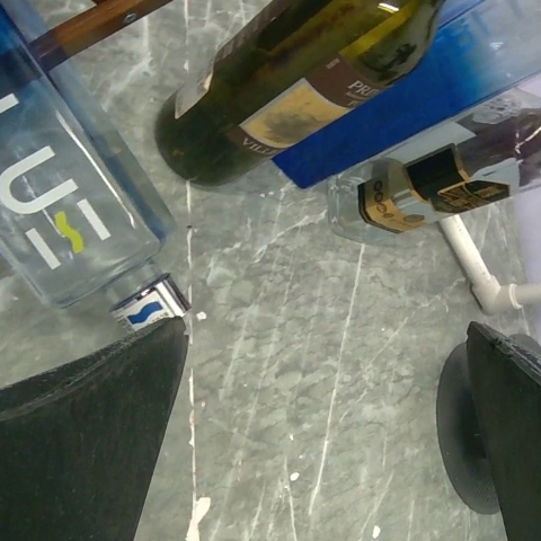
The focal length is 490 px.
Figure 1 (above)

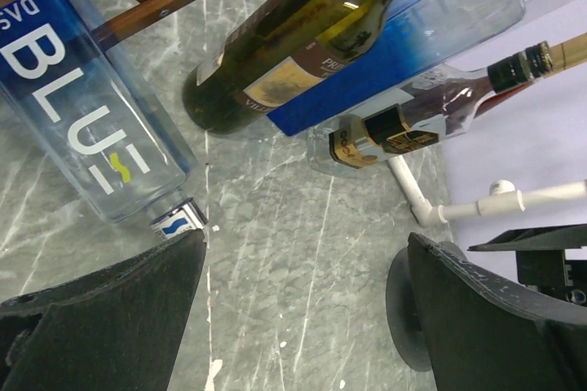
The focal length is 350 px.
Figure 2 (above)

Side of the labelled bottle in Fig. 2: left.
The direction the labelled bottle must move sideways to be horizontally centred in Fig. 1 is right.
